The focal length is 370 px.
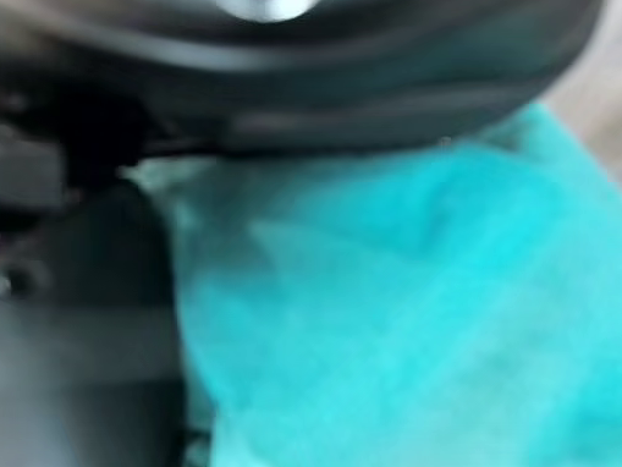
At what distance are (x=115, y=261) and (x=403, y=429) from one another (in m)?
0.066

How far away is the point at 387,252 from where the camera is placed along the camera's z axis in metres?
0.083

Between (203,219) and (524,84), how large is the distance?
0.219 feet

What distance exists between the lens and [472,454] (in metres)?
0.079

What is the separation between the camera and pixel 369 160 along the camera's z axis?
0.084 m

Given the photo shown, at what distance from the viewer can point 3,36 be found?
0.047 m

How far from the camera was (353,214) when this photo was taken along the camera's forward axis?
0.083 meters

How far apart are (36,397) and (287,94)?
0.064 meters

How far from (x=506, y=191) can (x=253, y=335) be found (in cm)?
7.0

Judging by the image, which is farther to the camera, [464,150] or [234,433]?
[464,150]

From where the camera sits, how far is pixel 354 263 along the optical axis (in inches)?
3.13

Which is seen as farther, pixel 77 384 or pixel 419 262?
pixel 419 262

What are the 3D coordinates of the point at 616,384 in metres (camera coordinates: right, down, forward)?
(0.069, 0.034, 0.084)

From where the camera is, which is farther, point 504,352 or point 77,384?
point 504,352

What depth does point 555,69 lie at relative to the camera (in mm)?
67

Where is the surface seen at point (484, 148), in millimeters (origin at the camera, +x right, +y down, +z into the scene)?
(44, -21, 97)

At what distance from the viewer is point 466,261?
8.7 centimetres
